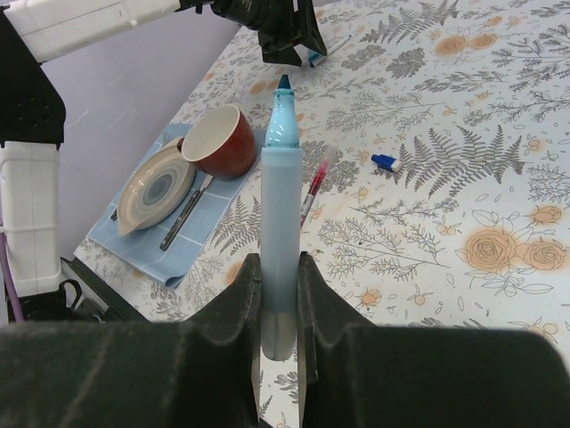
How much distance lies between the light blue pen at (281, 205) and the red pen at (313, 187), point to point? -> 13.6 inches
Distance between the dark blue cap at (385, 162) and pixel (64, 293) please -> 18.0 inches
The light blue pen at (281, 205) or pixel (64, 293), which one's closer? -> The light blue pen at (281, 205)
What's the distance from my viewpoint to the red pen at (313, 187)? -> 18.1 inches
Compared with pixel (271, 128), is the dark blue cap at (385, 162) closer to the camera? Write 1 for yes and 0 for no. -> 0
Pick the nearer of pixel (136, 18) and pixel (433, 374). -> Pixel (433, 374)
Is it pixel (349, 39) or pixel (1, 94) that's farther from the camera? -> Pixel (349, 39)
